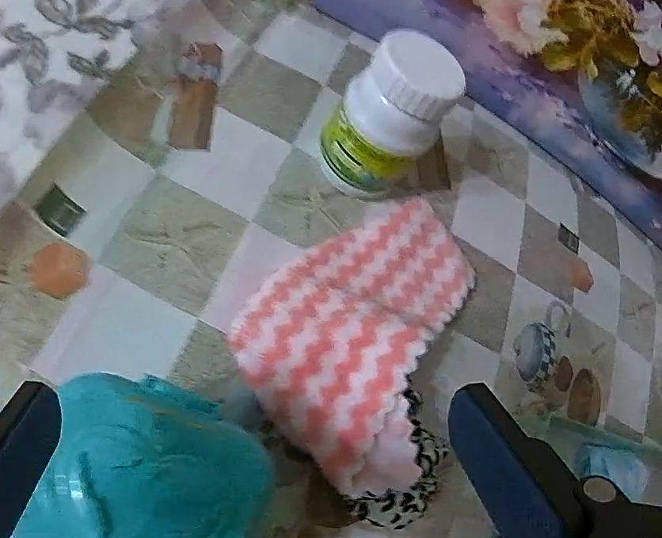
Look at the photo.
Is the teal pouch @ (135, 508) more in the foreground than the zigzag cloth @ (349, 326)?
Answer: Yes.
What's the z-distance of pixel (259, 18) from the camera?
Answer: 348 mm.
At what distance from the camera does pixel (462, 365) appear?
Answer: 296 mm.
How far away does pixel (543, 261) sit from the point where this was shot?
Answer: 359 mm.
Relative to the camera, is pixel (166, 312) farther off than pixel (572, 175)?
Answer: No.
